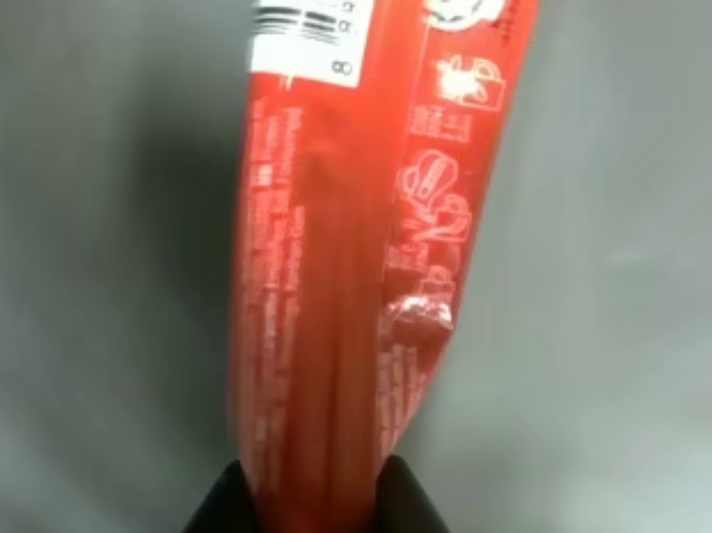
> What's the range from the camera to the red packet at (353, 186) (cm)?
8.9 centimetres
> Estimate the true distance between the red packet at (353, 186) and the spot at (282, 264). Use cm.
1.3 centimetres
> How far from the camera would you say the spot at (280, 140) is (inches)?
3.4 inches
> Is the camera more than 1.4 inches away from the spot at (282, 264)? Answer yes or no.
yes
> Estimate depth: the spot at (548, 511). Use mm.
131 millimetres
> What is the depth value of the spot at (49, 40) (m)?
0.092 metres
